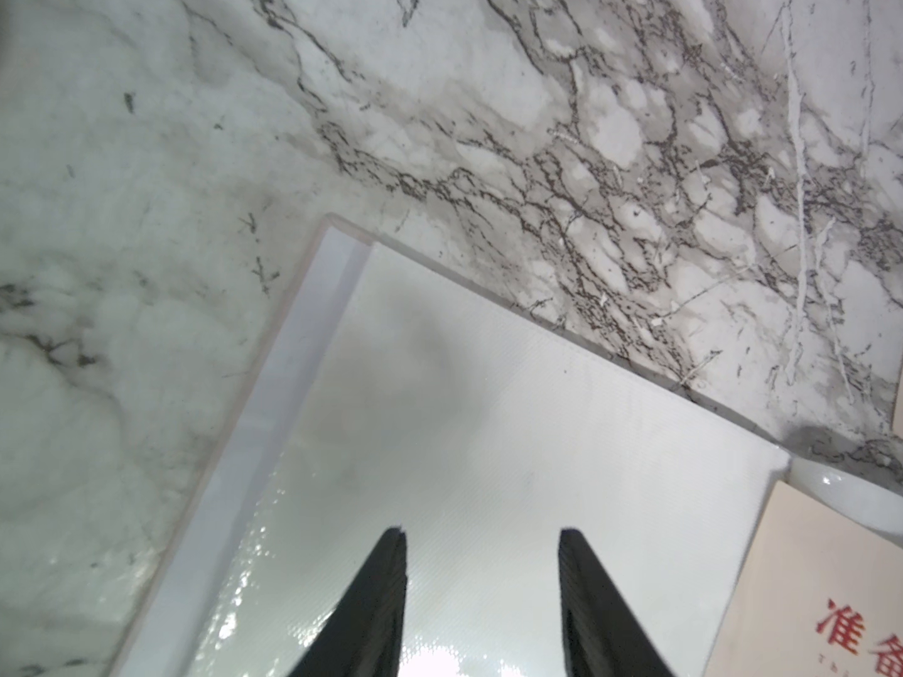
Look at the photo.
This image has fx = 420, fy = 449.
Where's the cream card at <840, 608> relative to you, gripper frame, all three ways? Use a full sentence.
The gripper-frame move from the fingertips to the cream card at <840, 608> is 12.1 centimeters to the right, 5.7 centimeters down and 2.0 centimeters forward.
